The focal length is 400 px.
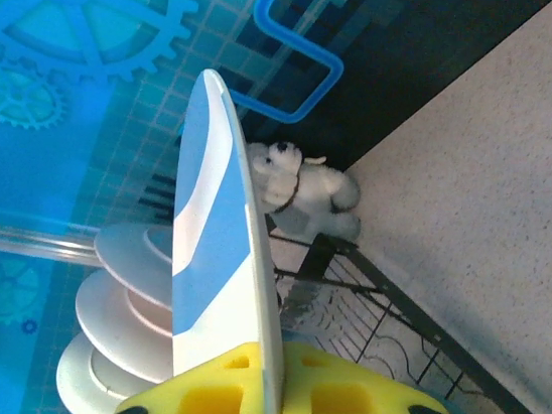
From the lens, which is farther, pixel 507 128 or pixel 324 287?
pixel 324 287

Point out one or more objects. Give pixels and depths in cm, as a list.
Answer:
- dog figurine (299,187): 61.6 cm

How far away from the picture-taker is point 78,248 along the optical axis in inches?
34.00

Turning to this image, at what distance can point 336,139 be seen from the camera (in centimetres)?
64.8

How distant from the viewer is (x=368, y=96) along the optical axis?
57.2 cm

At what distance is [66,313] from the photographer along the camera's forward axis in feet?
2.68

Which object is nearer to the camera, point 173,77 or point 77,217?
point 173,77

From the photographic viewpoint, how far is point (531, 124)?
1.462ft

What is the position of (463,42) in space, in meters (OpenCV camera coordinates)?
(0.238, -0.208, 0.504)

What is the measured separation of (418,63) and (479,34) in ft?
0.25

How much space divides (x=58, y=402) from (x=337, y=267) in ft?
1.94

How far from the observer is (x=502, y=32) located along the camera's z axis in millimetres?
494

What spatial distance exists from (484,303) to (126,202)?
24.98 inches

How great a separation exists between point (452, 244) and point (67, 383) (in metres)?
0.47

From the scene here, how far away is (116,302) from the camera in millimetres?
403

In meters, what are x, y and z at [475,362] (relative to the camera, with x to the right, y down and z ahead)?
(0.207, 0.160, 0.403)

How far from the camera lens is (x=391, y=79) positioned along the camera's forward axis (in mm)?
548

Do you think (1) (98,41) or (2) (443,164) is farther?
(2) (443,164)
